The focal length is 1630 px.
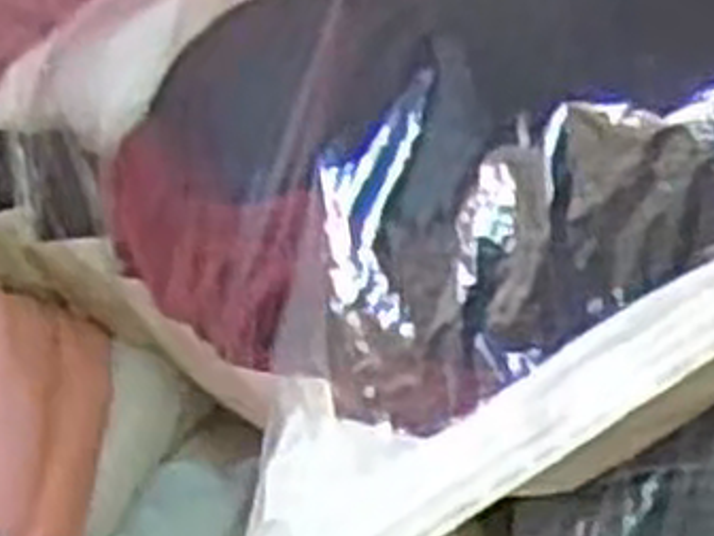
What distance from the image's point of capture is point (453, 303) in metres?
0.60

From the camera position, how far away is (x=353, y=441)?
581mm

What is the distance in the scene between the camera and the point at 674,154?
2.128 feet

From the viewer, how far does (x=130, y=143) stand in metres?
0.79

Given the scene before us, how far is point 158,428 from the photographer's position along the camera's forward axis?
86.8cm

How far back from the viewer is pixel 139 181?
773 mm

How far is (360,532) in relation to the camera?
569 millimetres

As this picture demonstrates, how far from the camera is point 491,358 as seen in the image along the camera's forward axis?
1.973 ft

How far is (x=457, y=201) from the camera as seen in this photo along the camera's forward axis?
62.9cm

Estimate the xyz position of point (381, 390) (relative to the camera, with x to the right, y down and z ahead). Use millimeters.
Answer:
(9, 45, 593)

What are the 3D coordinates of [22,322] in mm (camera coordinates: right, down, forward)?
(-174, 29, 856)

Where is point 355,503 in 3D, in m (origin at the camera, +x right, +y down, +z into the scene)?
(0.000, 0.083, 0.573)

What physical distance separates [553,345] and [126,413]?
310 mm

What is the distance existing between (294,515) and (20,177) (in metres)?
0.37

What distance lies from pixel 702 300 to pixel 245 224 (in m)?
0.19
